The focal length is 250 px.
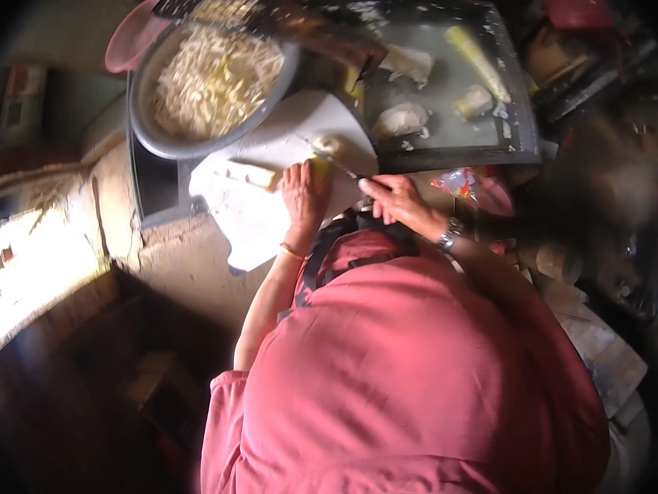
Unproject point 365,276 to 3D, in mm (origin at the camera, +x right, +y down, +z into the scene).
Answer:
(38, 31, 264)

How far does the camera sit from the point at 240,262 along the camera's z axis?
1.721 ft

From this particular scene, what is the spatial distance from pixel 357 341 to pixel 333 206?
0.380m

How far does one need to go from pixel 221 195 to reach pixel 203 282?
1133mm

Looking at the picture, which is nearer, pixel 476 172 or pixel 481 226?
pixel 476 172

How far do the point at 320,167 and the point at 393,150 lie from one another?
0.194 meters

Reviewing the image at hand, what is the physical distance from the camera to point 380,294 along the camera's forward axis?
227mm

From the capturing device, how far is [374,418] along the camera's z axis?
5.24 inches

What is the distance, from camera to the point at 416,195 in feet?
1.213

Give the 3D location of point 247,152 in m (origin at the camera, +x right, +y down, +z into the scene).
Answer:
(-0.176, -0.206, 0.500)

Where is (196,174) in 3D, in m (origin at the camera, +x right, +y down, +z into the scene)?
(-0.309, -0.169, 0.513)

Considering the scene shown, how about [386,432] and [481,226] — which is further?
[481,226]

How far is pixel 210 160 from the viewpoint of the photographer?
0.510m

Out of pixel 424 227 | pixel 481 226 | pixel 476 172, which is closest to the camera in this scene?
pixel 424 227

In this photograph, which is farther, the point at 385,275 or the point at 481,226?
the point at 481,226

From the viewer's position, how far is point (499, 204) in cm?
87.9

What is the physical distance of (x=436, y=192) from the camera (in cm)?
119.5

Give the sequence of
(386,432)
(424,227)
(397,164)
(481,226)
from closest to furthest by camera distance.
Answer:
(386,432), (424,227), (397,164), (481,226)

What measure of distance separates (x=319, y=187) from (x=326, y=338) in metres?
0.308

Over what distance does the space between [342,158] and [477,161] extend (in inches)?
12.46

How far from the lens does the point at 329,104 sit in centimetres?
46.5

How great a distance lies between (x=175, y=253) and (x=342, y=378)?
5.173ft

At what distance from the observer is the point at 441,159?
50.2 cm
